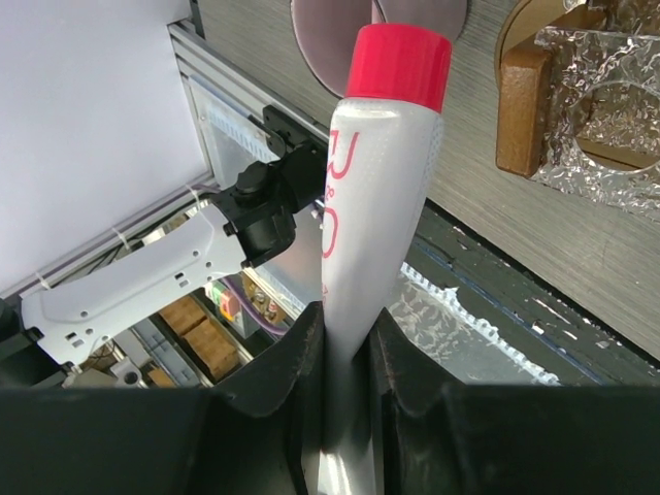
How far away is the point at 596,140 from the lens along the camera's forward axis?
18.9 cm

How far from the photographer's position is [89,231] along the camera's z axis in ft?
2.47

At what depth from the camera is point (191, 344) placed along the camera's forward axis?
11.851 feet

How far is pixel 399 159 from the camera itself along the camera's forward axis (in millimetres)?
110

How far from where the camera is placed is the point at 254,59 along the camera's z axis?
53.0 cm

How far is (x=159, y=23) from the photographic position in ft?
2.06

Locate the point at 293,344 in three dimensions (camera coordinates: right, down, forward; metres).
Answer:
(-0.008, 0.022, 0.099)

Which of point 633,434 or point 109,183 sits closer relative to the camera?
point 633,434

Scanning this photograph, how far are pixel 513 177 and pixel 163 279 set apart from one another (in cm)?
32.7

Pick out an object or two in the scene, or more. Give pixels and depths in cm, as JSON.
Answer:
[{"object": "white-grey toothpaste tube", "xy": [376, 207], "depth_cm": 11.2}, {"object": "pinkish round disc", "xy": [334, 27], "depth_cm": 30.7}]

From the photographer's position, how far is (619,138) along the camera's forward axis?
0.593 ft

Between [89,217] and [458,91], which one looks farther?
[89,217]

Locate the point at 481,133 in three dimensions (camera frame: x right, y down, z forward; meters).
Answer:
(0.120, -0.090, 0.347)

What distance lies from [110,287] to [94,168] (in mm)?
347

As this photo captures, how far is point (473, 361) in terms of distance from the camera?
1.803 ft

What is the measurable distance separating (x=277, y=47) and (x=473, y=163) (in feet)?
0.83

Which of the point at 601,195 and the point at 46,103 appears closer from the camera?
the point at 601,195

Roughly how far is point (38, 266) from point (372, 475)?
77.0 cm
